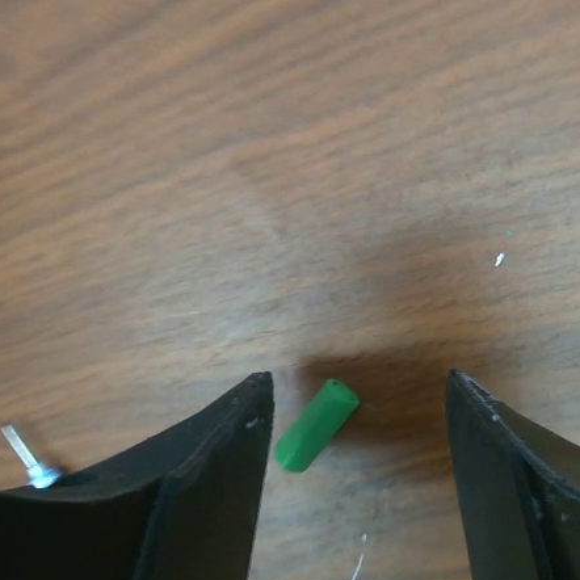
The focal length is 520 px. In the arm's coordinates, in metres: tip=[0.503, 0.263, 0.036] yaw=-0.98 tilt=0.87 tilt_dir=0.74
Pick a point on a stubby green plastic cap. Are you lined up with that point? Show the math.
Stubby green plastic cap: at (316, 424)
Where the gripper would land, going straight down: (365, 378)
Error right in the picture ≈ -0.013 m
Error up in the picture ≈ -0.013 m
Picture right, in the arm's axes = (cos(yaw), sin(yaw)) = (cos(-0.98), sin(-0.98)) = (0.557, -0.830)
Picture up, in the arm's axes = (-sin(yaw), cos(yaw)) = (0.830, 0.557)
Move = error right * picture right + error up * picture up = -0.013 * (0.557, -0.830) + (-0.013) * (0.830, 0.557) = (-0.018, 0.004) m
New position = tip + move = (0.503, 0.263) + (-0.018, 0.004) = (0.485, 0.267) m
Distance to move = sqrt((-0.018)^2 + 0.004^2) = 0.018 m
Lined up (within 0.02 m)? 0.018 < 0.02, so yes
